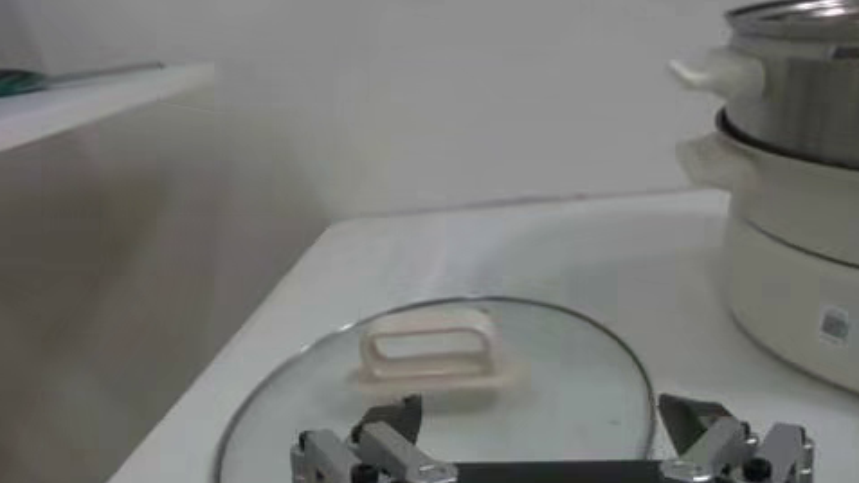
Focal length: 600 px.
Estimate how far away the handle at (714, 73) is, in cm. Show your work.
Physical size ≈ 5.4 cm
Endpoints: (674, 73), (764, 73)
Size in the image = 764 − 674 = 90 px
Depth = focal length × physical size / size in the image = 600 × 5.4 / 90 = 36.0 cm
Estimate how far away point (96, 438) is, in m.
0.952
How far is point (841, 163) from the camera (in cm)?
31.1
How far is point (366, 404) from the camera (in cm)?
41.0
